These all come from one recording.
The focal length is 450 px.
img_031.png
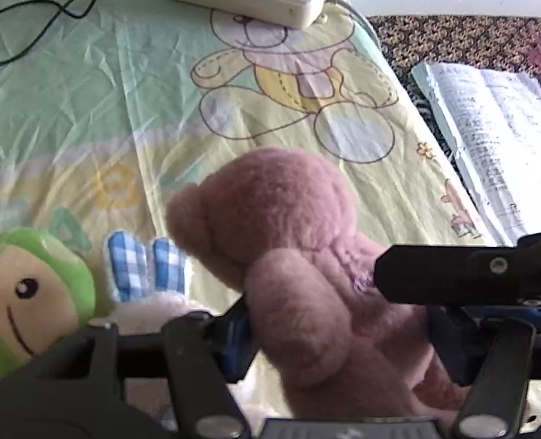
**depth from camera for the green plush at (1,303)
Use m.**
roughly 0.174 meters

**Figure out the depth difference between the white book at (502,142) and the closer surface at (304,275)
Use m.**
roughly 0.370 meters

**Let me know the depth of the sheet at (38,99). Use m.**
roughly 0.332 meters

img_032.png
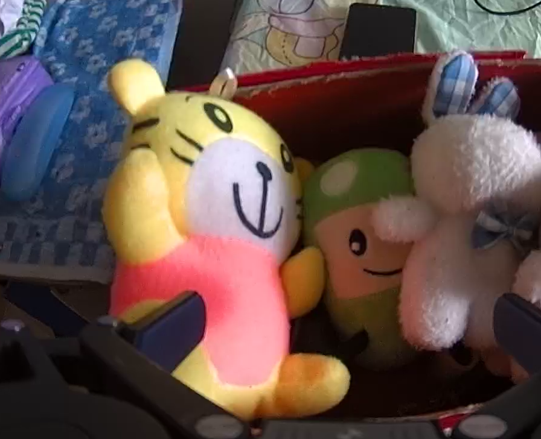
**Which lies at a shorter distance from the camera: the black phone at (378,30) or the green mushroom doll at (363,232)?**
the green mushroom doll

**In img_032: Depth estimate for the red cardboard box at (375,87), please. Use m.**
roughly 0.245 meters

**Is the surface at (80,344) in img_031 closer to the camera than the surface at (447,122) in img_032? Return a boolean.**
true

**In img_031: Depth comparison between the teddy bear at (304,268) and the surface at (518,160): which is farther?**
the surface at (518,160)

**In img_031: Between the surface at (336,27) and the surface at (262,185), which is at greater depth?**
the surface at (336,27)

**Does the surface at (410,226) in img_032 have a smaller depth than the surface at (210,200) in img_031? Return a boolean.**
false

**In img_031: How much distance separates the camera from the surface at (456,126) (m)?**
roughly 0.507 meters

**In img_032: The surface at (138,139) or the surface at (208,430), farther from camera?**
the surface at (138,139)

